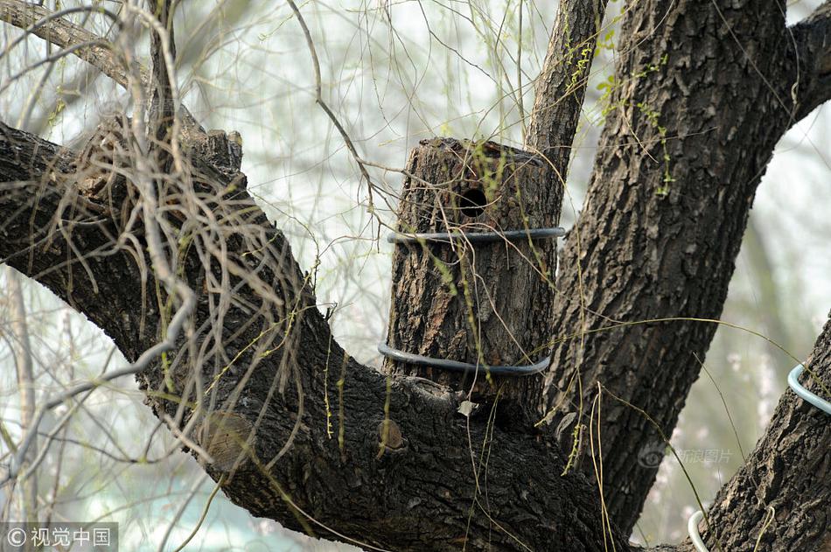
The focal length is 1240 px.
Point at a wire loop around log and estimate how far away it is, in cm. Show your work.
Pixel: (478, 235)
Opposite edges: (387, 239), (565, 232)
Apparent size = √((565 - 387)² + (239 - 232)²) = 178 px
True size ≈ 19.5 cm
Depth = focal length × true size / apparent size = 1240 × 19.5 / 178 = 135.8 cm
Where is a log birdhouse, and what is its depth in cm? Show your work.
Pixel: (471, 264)
Opposite edges: (459, 388), (484, 142)
Apparent size = √((484 - 459)² + (388 - 142)²) = 247 px
True size ≈ 27.6 cm
Depth = focal length × true size / apparent size = 1240 × 27.6 / 247 = 138.6 cm
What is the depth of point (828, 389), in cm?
136.5
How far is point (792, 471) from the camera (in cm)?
137.4
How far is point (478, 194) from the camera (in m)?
1.371
